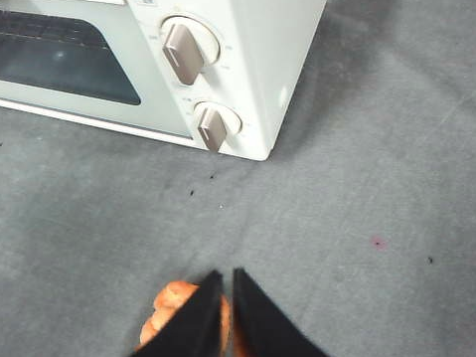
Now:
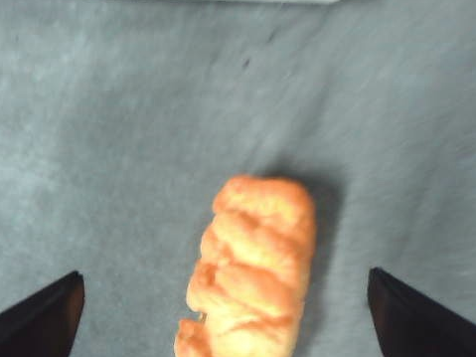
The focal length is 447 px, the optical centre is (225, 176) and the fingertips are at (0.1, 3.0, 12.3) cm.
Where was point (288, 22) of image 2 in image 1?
[225, 167]
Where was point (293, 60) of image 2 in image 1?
[226, 195]
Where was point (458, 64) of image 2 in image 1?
[337, 215]
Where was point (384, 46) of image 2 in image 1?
[289, 195]
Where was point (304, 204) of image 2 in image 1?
[224, 307]
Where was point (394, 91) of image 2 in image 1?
[293, 229]
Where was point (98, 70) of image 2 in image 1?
[70, 181]
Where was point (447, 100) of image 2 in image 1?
[328, 240]
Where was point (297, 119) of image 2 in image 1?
[225, 241]
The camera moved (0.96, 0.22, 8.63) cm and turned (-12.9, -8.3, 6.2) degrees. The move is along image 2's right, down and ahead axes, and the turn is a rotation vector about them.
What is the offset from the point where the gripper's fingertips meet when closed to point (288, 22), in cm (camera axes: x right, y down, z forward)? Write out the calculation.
Same point in image 1: (225, 167)
Lens distortion: small
With the camera's turn undone = (225, 167) rotated by (12.9, 8.3, -6.2) degrees = (285, 60)
Disparity in y = 60 − 22 = 38 px
Pixels from centre = 60 − 176 = -116 px
Depth = (focal length × move down − pixels from centre × move ahead) / disparity = (447 × 0.22 − (-116) × 8.63) / 38 = (98.34 − (-1001.08)) / 38 = 1099.42 / 38 = 28.9 cm
Right of the camera = (x − centre x) × depth / focal length = (288 − 225) × 28.9 / 447 = 4.1 cm
Down from the camera = (y − centre y) × depth / focal length = (22 − 176) × 28.9 / 447 = -10.0 cm
From the fingertips = (right, down, depth) − fingertips = (4.1, -10.0, 28.9) − (0.1, 3.0, 12.3) = (4.0, -13.0, 16.6) cm
Is that point where the fingertips would close? no
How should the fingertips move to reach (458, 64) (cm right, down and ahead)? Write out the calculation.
Same point in image 1: (337, 215)
Lens distortion: small
With the camera's turn undone = (337, 215) rotated by (12.9, 8.3, -6.2) degrees = (409, 96)
Disparity in x = 409 − 458 = -49 px
Pixels from centre = 409 − 225 = 184 px
Depth = (focal length × move right − pixels from centre × move ahead) / disparity = (447 × 0.96 − 184 × 8.63) / (-49) = (429.12 − 1587.92) / (-49) = -1158.8 / (-49) = 23.6 cm
Right of the camera = (x − centre x) × depth / focal length = (458 − 225) × 23.6 / 447 = 12.3 cm
Down from the camera = (y − centre y) × depth / focal length = (64 − 176) × 23.6 / 447 = -5.9 cm
From the fingertips = (right, down, depth) − fingertips = (12.3, -5.9, 23.6) − (0.1, 3.0, 12.3) = (12.2, -8.9, 11.3) cm
Is that point where the fingertips would close? no
